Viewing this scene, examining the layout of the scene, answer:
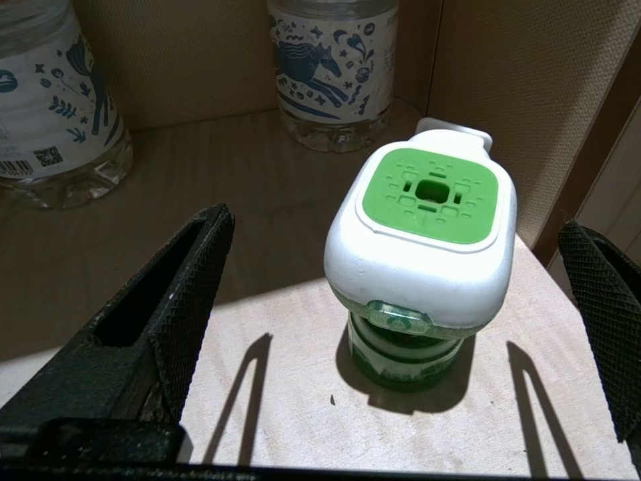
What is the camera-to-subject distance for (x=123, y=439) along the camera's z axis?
6.1cm

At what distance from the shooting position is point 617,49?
0.130 m

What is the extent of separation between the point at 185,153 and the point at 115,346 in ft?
0.661

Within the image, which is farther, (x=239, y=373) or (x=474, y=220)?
(x=239, y=373)

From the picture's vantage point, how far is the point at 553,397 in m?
0.149

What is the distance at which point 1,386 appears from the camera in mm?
166

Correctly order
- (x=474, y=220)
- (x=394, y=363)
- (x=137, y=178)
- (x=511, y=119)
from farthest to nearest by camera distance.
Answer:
(x=137, y=178) → (x=511, y=119) → (x=394, y=363) → (x=474, y=220)

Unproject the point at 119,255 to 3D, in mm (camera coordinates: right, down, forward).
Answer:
(-93, 7, 210)

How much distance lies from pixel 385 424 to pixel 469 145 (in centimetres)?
9.9

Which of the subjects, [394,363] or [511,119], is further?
[511,119]

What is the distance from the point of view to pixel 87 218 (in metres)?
0.229

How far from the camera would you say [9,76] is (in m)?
0.182

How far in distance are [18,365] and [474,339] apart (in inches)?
6.91

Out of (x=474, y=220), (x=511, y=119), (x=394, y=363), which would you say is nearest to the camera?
(x=474, y=220)

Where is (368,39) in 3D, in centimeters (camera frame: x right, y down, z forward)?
(2.4, -9.7, 20.6)

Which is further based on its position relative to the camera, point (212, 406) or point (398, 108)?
point (398, 108)

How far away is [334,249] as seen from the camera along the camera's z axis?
109mm

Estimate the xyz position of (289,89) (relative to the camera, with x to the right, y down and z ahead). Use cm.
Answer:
(-1.6, -8.1, 23.3)

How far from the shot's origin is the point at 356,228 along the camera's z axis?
0.108 metres

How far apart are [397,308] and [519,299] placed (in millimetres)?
100

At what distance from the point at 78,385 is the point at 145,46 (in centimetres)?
22.6

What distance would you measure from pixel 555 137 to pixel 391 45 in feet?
0.327

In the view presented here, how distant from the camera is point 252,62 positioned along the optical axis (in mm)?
264
